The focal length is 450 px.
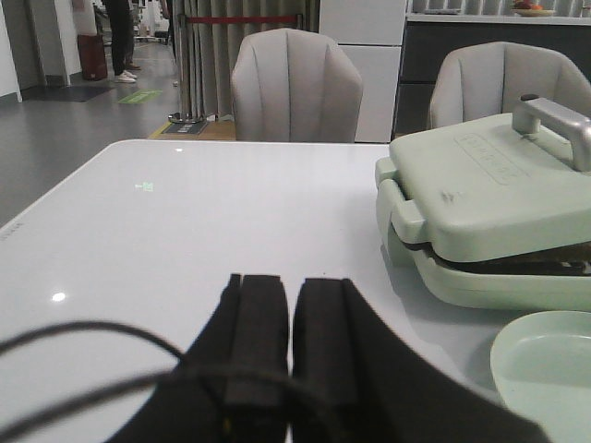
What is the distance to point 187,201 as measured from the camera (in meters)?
0.63

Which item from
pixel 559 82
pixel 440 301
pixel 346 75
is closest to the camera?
pixel 440 301

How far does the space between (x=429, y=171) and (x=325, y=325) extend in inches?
15.29

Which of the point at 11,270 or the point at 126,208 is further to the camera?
the point at 126,208

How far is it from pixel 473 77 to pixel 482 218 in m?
1.10

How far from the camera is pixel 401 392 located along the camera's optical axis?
0.07 metres

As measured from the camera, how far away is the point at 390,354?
0.262ft

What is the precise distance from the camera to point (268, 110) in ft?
5.61

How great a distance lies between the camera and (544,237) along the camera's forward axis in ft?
1.17

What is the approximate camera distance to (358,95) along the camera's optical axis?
167.0cm

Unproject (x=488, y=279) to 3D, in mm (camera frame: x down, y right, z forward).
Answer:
(63, 155, 369)

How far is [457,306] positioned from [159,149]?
2.030 feet

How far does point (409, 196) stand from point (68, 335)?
336 mm

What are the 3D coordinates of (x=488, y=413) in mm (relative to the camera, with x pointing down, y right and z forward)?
(29, 26, 62)

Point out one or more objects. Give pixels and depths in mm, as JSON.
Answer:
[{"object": "lid", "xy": [485, 190], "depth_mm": 396}]

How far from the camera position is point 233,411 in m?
0.07

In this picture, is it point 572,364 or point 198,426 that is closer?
point 198,426

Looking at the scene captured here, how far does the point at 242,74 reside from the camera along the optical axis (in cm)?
159.3
